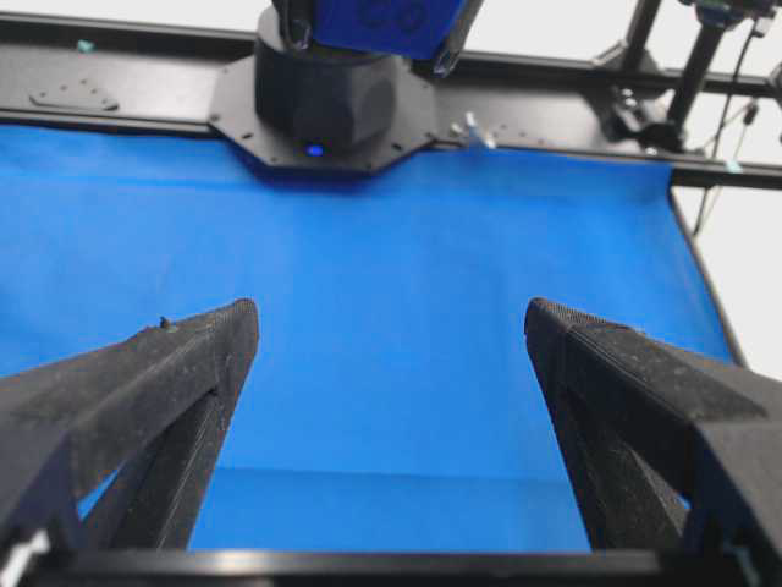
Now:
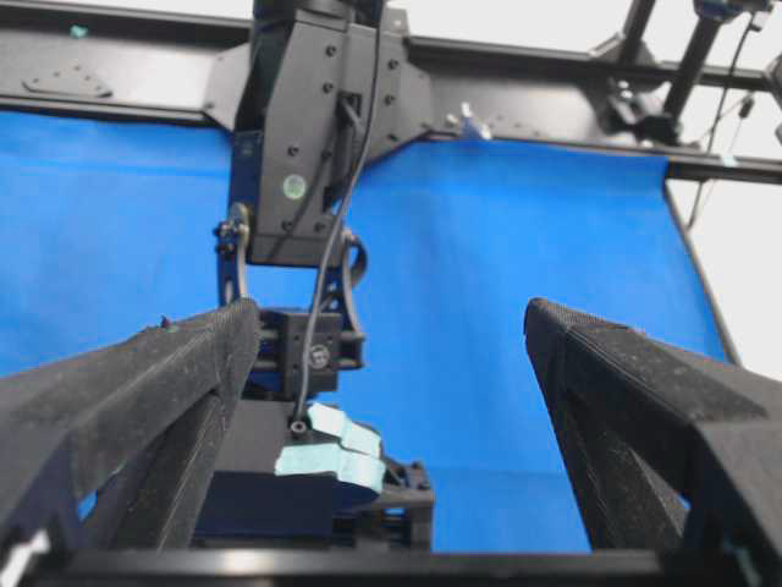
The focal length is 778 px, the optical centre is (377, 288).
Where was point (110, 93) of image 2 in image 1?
[117, 106]
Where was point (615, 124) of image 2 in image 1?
[619, 131]
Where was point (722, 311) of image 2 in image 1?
[729, 317]
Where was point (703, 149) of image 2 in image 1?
[707, 156]
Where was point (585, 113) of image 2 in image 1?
[589, 121]
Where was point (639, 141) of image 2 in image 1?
[644, 148]
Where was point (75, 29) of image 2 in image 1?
[81, 44]
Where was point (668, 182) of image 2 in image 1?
[674, 189]
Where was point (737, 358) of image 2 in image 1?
[743, 360]
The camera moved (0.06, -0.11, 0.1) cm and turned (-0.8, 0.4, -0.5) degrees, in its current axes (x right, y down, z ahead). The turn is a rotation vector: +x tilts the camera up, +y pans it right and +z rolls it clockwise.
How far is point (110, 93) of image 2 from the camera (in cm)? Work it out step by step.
Same point in image 1: (117, 106)
Lens distortion: small
Without the rotation = (117, 106) rotated by (0.8, -0.4, 0.5) degrees = (112, 92)
Parallax in x = 112 − 110 = 2 px, too small to triangulate
Depth ≈ 70.1 cm
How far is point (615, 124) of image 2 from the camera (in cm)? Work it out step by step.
Same point in image 1: (619, 131)
Lens distortion: small
Without the rotation = (619, 131) rotated by (0.8, -0.4, 0.5) degrees = (615, 122)
Parallax in y = 122 − 124 = -2 px, too small to triangulate
Depth ≈ 76.4 cm
